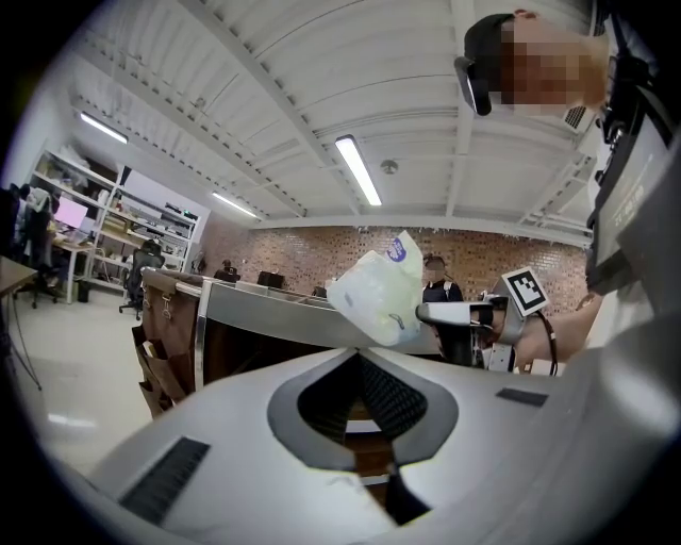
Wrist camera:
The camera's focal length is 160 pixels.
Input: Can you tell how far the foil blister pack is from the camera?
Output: no foil blister pack visible
